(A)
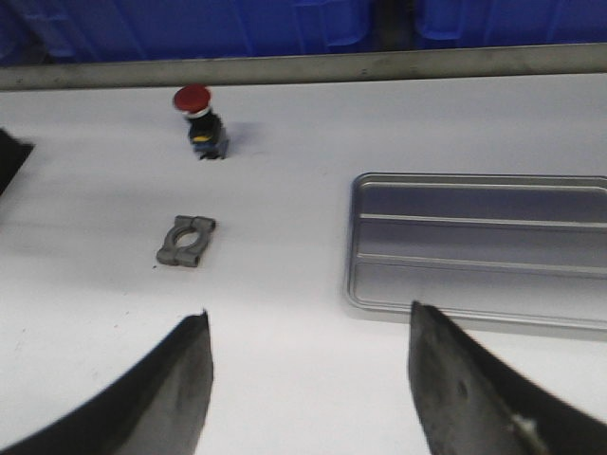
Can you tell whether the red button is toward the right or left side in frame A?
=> left
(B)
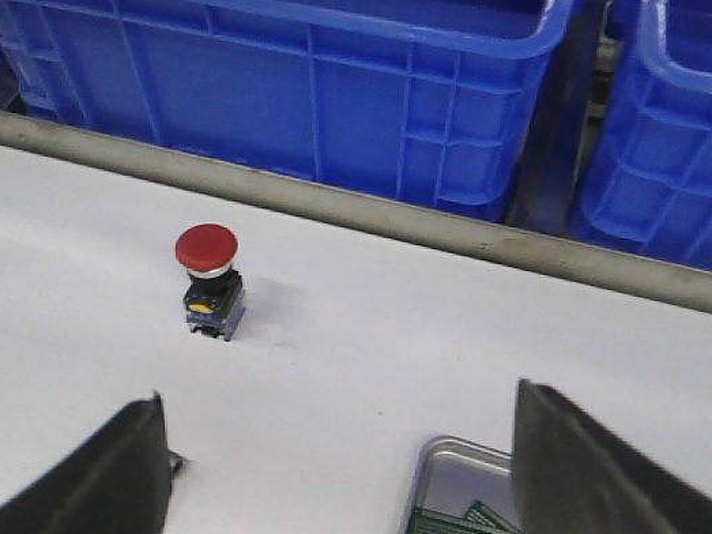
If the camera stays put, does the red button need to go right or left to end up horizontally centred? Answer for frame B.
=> right
